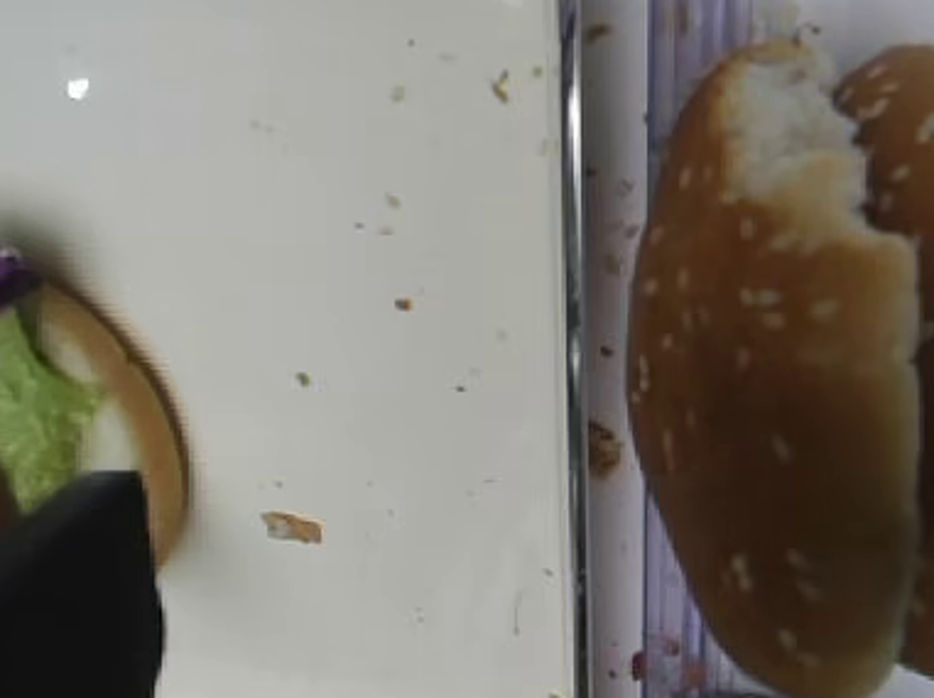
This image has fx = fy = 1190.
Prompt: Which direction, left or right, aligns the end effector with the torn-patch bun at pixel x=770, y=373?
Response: right

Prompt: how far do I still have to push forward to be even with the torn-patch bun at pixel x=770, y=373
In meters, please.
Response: 0.011 m

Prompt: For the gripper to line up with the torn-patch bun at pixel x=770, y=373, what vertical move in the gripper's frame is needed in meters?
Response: 0.016 m up

